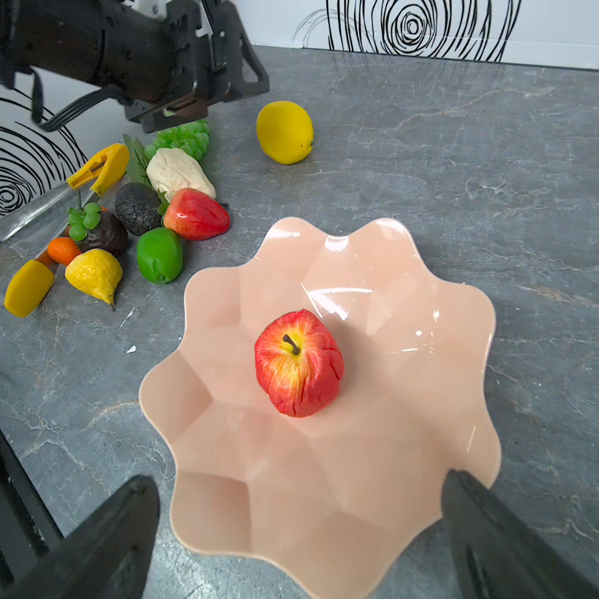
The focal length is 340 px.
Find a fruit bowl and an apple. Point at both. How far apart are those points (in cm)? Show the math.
Fruit bowl: at (314, 493), depth ~ 22.8 cm
Apple: at (297, 352), depth ~ 23.3 cm
Difference across the image ~ 9.0 cm
Depth difference = 23.3 - 22.8 = 0.5 cm
Distance = sqrt(difference across the image**2 + depth difference**2) = sqrt(9.0**2 + 0.5**2) = 9.0 cm
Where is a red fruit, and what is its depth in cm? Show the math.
Location: (197, 219)
Opposite edges: (187, 239), (208, 196)
Apparent span = sqrt((208 - 187)**2 + (239 - 196)**2) = 48 px
True span ~ 5.5 cm
Depth = focal length * true span / apparent span = 340 * 5.5 / 48 = 39.0 cm
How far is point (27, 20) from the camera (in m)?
0.198
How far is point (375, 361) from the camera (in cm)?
28.0
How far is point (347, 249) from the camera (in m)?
0.303
